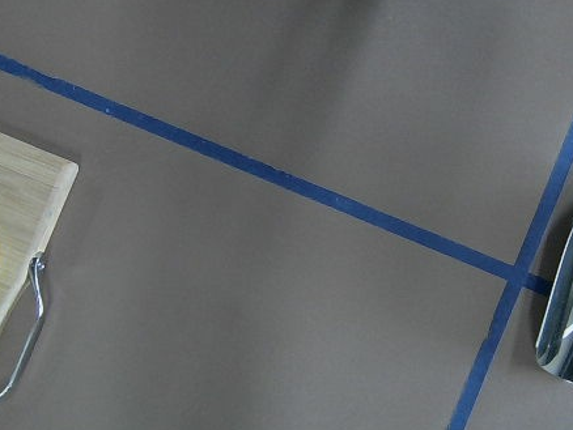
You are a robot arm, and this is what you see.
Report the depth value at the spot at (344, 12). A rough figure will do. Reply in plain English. Depth: 39 cm.
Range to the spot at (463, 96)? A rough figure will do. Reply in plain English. The spot at (463, 96) sits about 39 cm away.
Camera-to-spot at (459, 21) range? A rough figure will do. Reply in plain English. I'd estimate 39 cm.
